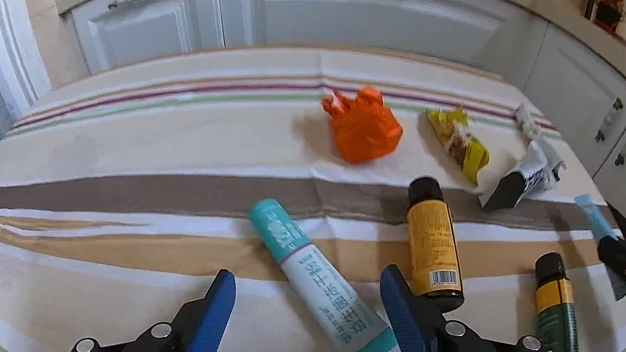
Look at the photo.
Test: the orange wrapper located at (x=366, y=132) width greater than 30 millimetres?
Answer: Yes.
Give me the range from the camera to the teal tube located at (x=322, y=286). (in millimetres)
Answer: Around 114 millimetres.
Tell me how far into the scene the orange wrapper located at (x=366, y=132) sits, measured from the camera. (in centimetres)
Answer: That's 16.0 centimetres.
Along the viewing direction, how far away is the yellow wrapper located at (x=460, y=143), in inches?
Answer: 6.9 inches.
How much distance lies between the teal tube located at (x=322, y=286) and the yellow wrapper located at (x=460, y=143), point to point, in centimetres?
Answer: roughly 14.2 centimetres
